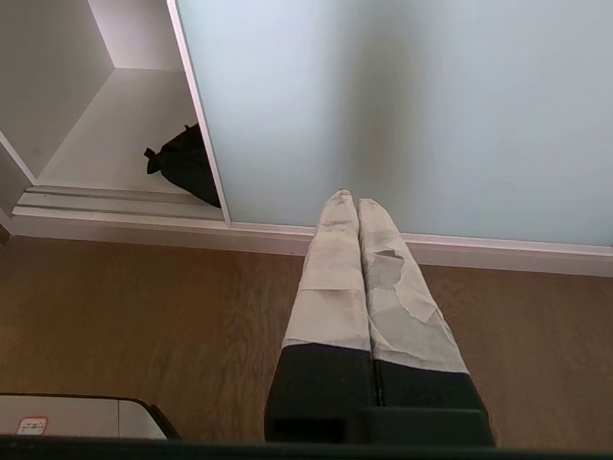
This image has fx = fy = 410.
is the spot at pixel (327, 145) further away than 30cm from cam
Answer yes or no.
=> yes
